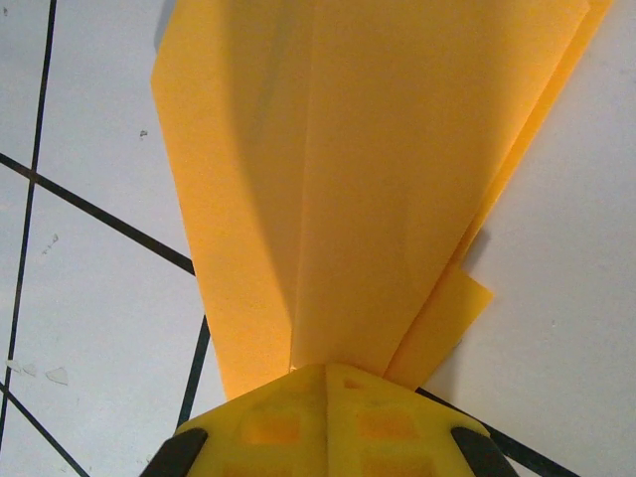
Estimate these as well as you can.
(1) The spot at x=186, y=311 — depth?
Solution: 11.7 cm, roughly.
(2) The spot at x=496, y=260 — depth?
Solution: 7.5 cm, roughly.
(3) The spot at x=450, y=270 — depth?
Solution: 7.8 cm, roughly.
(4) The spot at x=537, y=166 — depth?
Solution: 7.1 cm, roughly.
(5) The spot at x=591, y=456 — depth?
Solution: 7.1 cm, roughly.
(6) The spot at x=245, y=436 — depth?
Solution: 6.3 cm, roughly.
